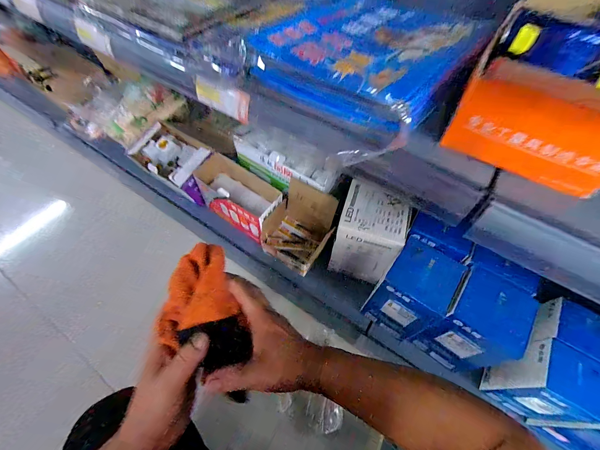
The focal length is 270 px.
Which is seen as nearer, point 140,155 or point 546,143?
point 546,143

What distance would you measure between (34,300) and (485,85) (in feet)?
2.12

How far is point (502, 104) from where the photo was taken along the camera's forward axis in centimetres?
22.9

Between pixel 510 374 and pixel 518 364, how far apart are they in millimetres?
23

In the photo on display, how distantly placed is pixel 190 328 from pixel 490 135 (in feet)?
1.09

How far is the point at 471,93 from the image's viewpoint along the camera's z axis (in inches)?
9.39

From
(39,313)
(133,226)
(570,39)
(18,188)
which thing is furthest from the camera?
(133,226)

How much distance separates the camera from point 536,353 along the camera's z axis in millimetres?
494

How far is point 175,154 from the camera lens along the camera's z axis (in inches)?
31.28

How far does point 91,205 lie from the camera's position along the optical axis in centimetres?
59.5

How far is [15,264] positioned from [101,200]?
26.2cm

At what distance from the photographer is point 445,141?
27.7cm

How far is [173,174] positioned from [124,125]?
255mm

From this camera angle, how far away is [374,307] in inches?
23.41

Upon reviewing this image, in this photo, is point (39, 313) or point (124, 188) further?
point (124, 188)

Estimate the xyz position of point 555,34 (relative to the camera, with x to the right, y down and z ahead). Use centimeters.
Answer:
(20.6, -15.4, 22.1)

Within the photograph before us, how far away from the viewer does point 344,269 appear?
1.940 feet

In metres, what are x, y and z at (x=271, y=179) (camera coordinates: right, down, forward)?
(-0.070, -0.111, 0.674)

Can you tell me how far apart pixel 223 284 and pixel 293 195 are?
0.39 m

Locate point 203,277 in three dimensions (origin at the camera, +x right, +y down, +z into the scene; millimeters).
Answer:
(-98, 53, 277)

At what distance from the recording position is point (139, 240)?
72.4cm

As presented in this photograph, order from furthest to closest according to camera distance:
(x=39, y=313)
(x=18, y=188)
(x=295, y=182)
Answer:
(x=295, y=182)
(x=39, y=313)
(x=18, y=188)

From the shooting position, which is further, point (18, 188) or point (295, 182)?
point (295, 182)
